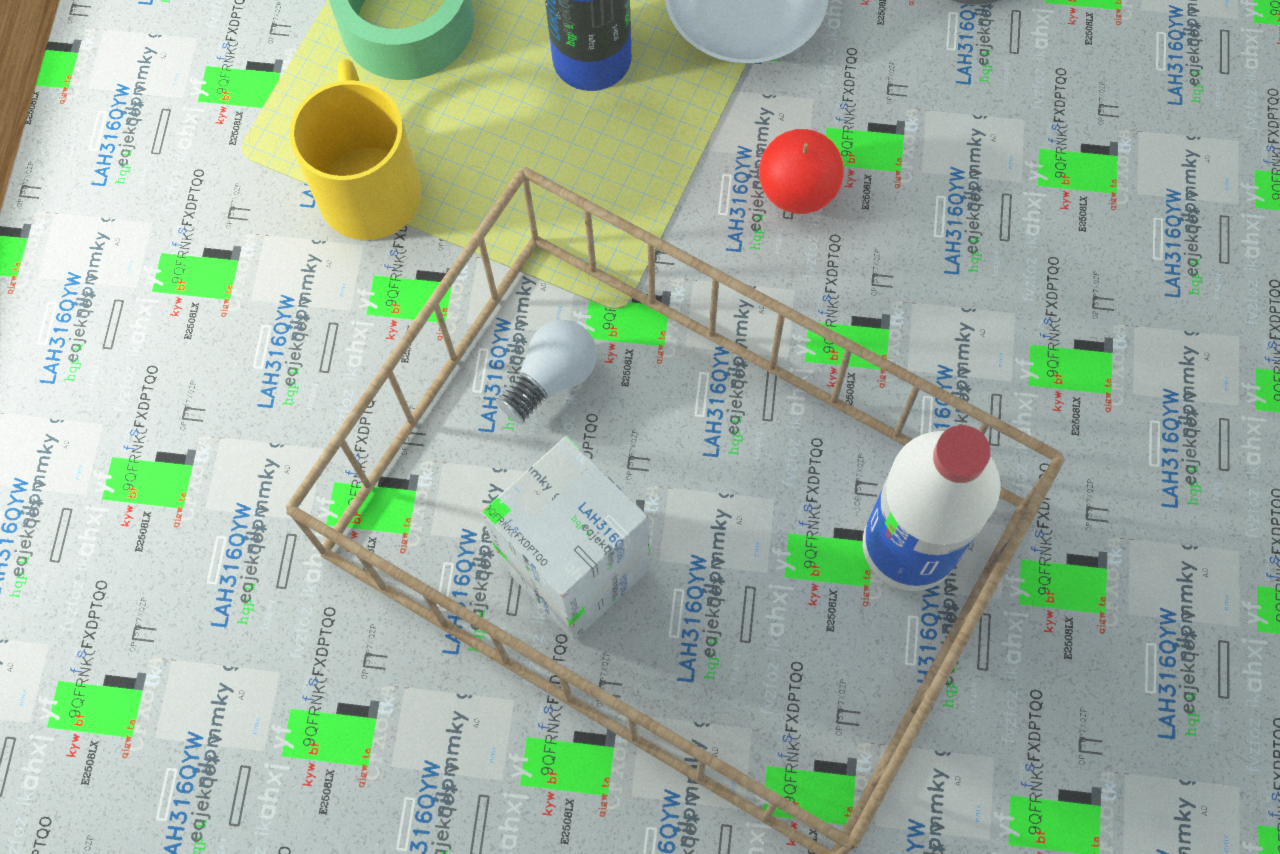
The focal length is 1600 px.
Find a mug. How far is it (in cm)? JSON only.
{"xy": [352, 145], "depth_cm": 116.6}
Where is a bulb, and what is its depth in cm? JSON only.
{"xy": [549, 367], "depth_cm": 107.6}
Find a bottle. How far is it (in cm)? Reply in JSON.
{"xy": [931, 507], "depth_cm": 91.9}
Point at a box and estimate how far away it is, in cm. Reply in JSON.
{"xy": [569, 537], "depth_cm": 94.6}
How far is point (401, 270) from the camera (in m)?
1.148
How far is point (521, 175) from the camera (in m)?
1.046
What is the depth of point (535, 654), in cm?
94.2
